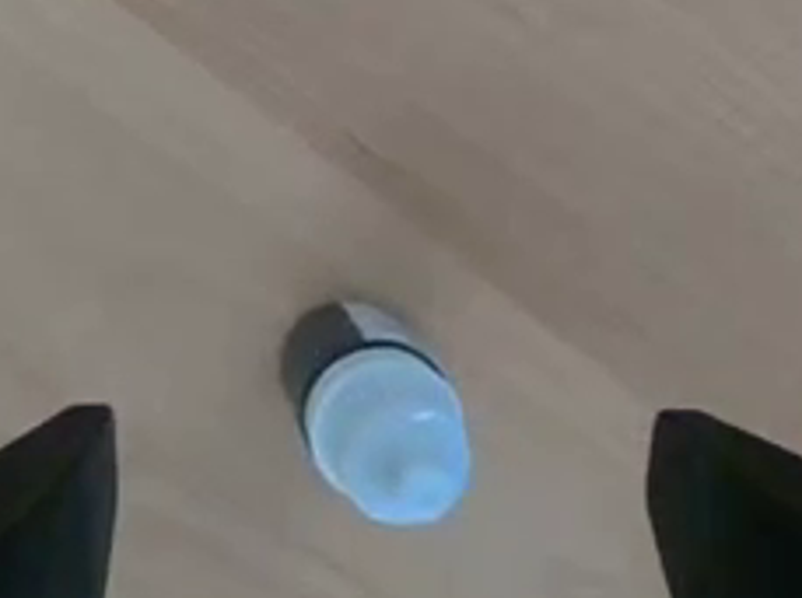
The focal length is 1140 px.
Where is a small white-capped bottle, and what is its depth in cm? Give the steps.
Position in the image: (369, 382)
Opposite edges: (305, 439), (453, 387)
Size in the image = sqrt((453 - 305)**2 + (439 - 387)**2) = 157 px
Actual size ~ 1.8 cm
Distance from the camera = focal length * actual size / size in the image = 1140 * 1.8 / 157 = 13.1 cm
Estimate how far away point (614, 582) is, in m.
0.173
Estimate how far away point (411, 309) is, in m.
0.161
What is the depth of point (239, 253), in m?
0.156
